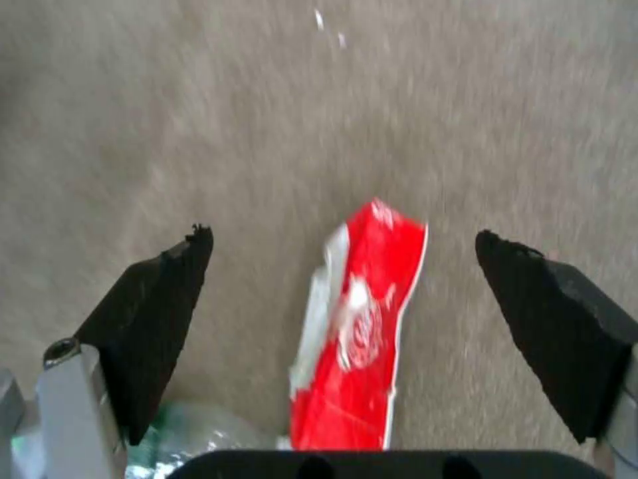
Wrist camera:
What's the depth of point [624, 177] in this frame? In millimetres, please. Format: JSON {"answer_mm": 288}
Tell me the distance from the viewpoint to point [335, 284]. In millimetres, please. Format: JSON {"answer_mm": 229}
Estimate the distance that separates point [487, 386] and point [523, 391]. In millimetres, please. Format: JSON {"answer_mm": 28}
Which one is more distant from the lens: point [523, 391] or point [480, 147]? Format: JSON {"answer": "point [480, 147]"}
How far does the camera sit from point [266, 31]? In millimetres, please. Format: JSON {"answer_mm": 312}
What's the depth to point [224, 139]? In millimetres, please. Format: JSON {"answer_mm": 289}
Could you work out the distance between point [224, 139] and point [335, 284]? In millimetres, please. Format: JSON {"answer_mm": 146}
